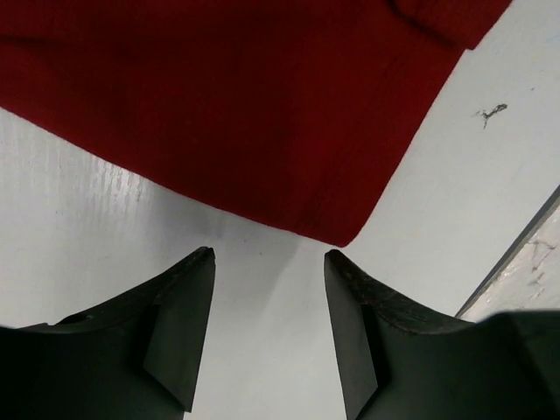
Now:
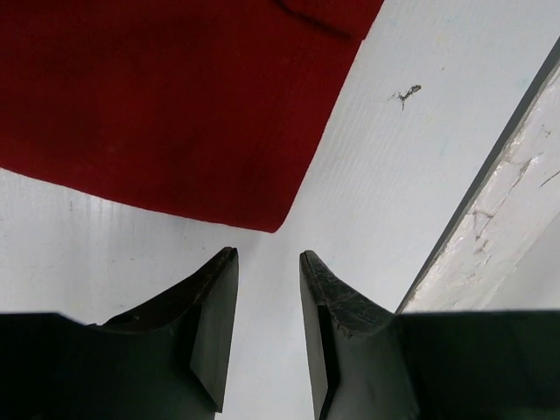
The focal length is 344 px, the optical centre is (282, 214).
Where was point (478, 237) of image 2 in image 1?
[535, 268]
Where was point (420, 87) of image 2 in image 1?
[506, 106]
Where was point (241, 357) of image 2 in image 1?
[276, 372]
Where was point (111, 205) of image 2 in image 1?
[179, 199]
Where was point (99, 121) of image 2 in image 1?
[187, 110]
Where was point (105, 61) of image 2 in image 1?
[207, 48]
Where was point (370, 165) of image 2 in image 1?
[441, 183]
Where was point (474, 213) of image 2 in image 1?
[535, 242]
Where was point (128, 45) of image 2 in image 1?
[232, 34]
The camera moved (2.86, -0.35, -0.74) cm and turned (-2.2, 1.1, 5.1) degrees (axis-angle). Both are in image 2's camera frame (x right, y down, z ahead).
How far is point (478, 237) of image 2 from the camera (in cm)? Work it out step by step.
Match in image 1: (535, 268)
Lens distortion: small
Corrected for the turn = (535, 268) rotated by (2.2, -1.1, -5.1) degrees = (527, 232)
Disparity in x = 527 − 478 = 49 px
Pixels from centre = 527 − 282 = 245 px
Depth = (focal length × move right − pixels from centre × move ahead) / disparity = (344 × 2.86 − 245 × (-0.74)) / 49 = (983.84 − (-181.3)) / 49 = 1165.14 / 49 = 23.8 cm
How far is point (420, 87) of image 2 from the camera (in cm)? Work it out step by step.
Match in image 1: (506, 106)
Lens distortion: small
Corrected for the turn = (506, 106) rotated by (2.2, -1.1, -5.1) degrees = (489, 73)
Disparity in x = 489 − 420 = 69 px
Pixels from centre = 489 − 282 = 207 px
Depth = (focal length × move right − pixels from centre × move ahead) / disparity = (344 × 2.86 − 207 × (-0.74)) / 69 = (983.84 − (-153.18)) / 69 = 1137.02 / 69 = 16.5 cm
